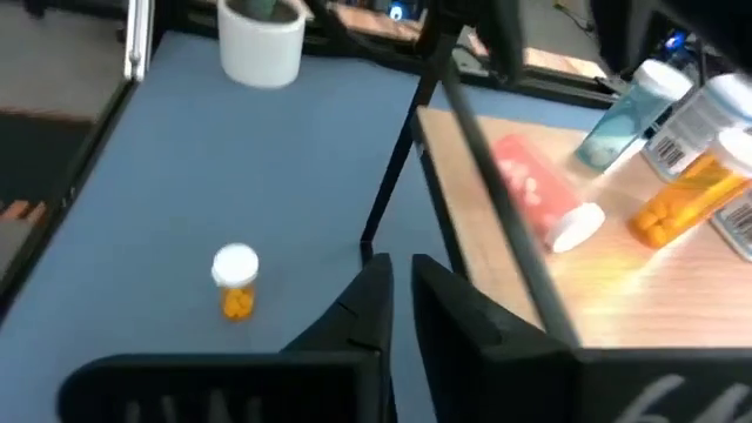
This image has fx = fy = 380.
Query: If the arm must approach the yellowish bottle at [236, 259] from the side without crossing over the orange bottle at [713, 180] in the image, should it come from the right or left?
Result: left
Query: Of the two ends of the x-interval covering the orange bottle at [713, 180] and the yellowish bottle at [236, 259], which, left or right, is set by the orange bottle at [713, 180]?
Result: right
